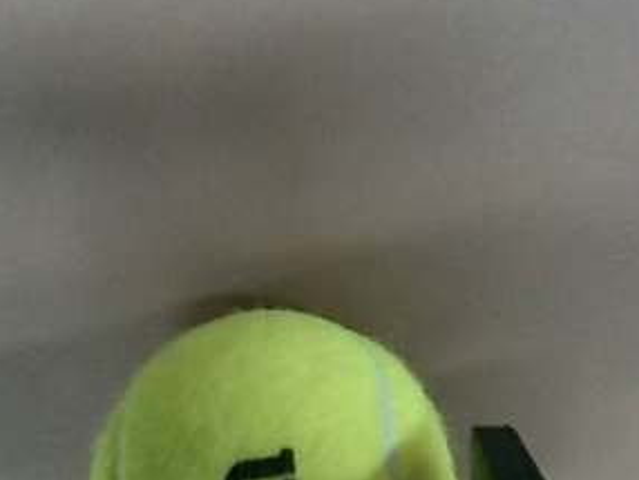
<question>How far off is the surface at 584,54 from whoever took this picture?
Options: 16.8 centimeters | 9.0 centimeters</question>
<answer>16.8 centimeters</answer>
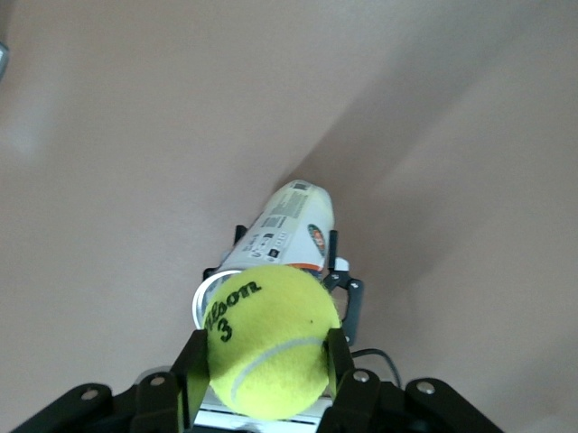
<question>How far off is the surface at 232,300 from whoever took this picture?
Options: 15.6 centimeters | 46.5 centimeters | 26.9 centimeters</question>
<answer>15.6 centimeters</answer>
